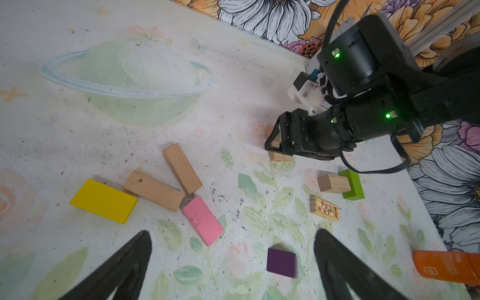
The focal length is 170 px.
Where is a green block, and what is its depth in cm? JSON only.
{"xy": [355, 194], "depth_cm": 36.6}
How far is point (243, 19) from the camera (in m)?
0.525
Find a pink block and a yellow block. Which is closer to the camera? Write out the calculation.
Pink block: at (197, 213), depth ≈ 23.9 cm
Yellow block: at (97, 198), depth ≈ 20.2 cm
Compare the depths: 20.2 < 23.9
Closer to the camera: yellow block
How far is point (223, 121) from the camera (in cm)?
34.1
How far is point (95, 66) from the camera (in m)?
0.282
